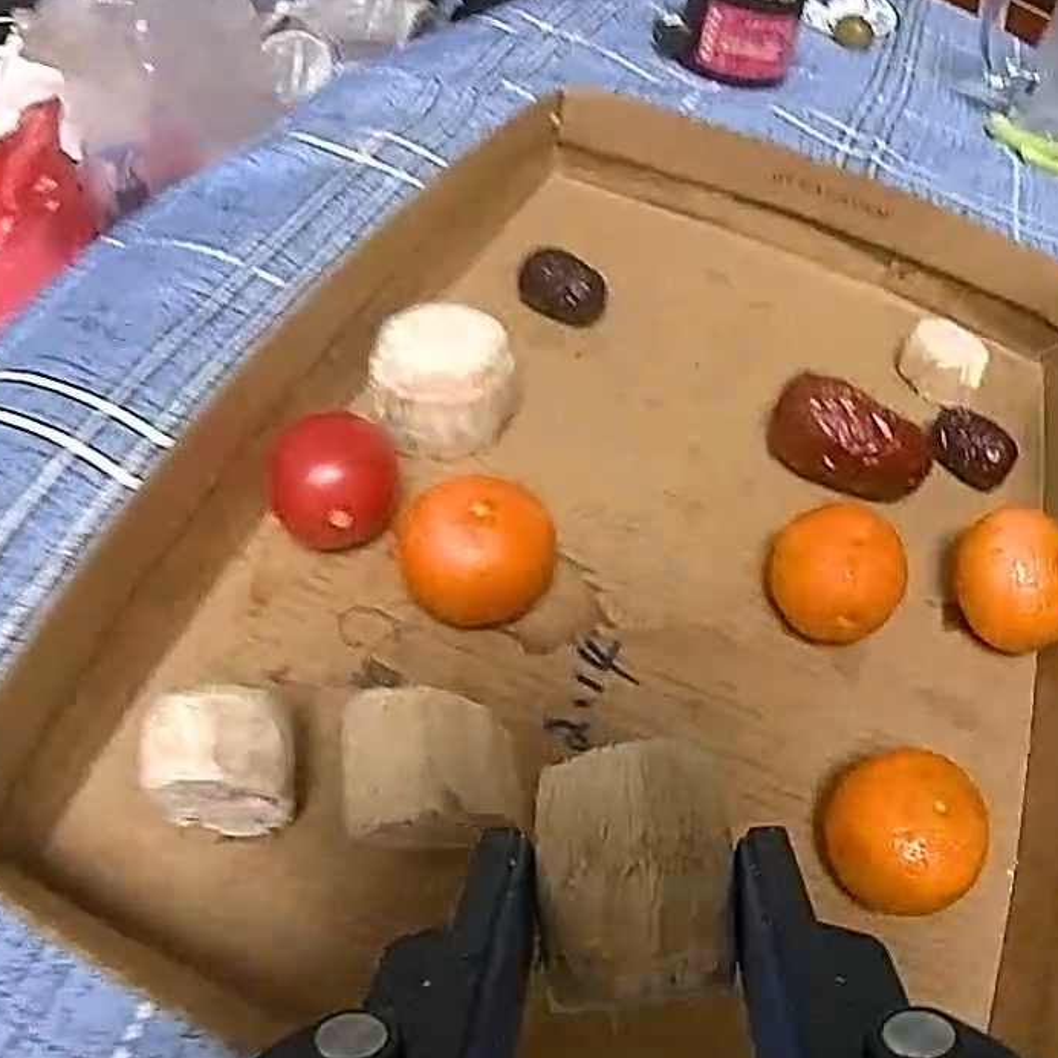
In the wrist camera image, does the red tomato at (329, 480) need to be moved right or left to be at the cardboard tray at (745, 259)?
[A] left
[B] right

B

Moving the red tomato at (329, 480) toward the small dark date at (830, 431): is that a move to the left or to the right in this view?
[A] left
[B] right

B

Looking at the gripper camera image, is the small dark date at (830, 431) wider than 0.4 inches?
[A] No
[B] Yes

B

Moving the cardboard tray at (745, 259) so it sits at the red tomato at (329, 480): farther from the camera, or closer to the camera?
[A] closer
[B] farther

A

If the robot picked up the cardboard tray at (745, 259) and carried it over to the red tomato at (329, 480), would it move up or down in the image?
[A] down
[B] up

A

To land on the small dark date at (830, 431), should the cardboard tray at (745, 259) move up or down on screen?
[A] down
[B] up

A

